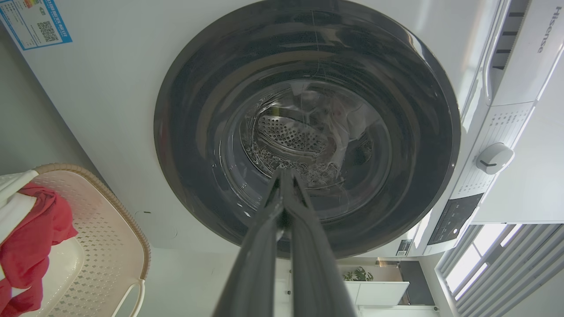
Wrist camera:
When you look at this photo, can you tell me which of the two, pixel [208, 12] or pixel [436, 224], is positioned farther away from the camera that took it? Tell me briefly.
pixel [436, 224]

When you look at this photo, can you tell me which of the two, pixel [503, 178] or pixel [98, 51], is positioned farther away from the camera that took it? Tell me briefly.
pixel [503, 178]

When you look at this photo, can you tell me which of the two, pixel [66, 199] or pixel [172, 277], is positioned farther away from the camera that took it? Tell me briefly.
pixel [172, 277]

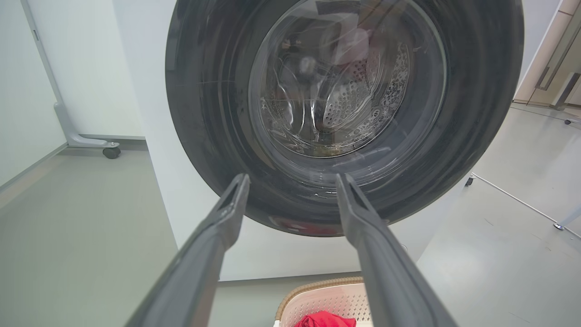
When you look at this photo, can you tell me which of the two, pixel [493, 180] or pixel [289, 109], is positioned farther away from the camera that took it? Tell me briefly.
pixel [493, 180]

When you look at this photo, can you tell me which of the two, pixel [487, 226] or pixel [534, 185], is positioned farther away from the camera that took it? Tell me briefly.
pixel [534, 185]

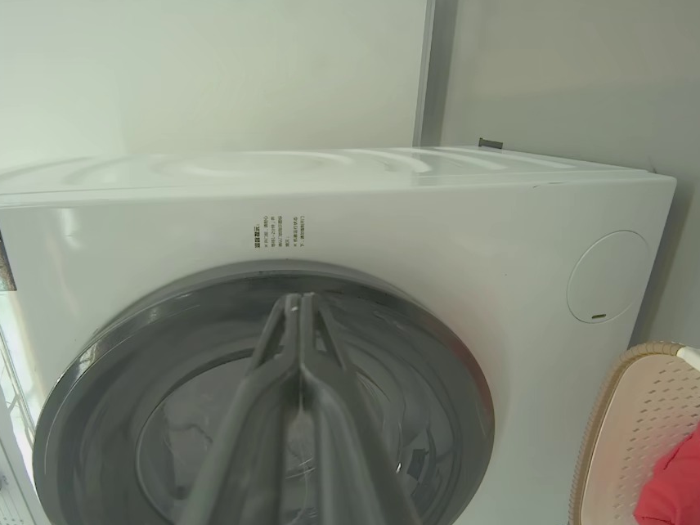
When you look at this photo, can you tell me which of the two, pixel [614, 97] or pixel [414, 67], is positioned farther away from the camera that took it? Tell me briefly.
pixel [414, 67]

When you look at this photo, can you tell me which of the two, pixel [642, 512] or pixel [660, 144], is positioned farther away from the camera that took it? Tell me briefly.
pixel [660, 144]

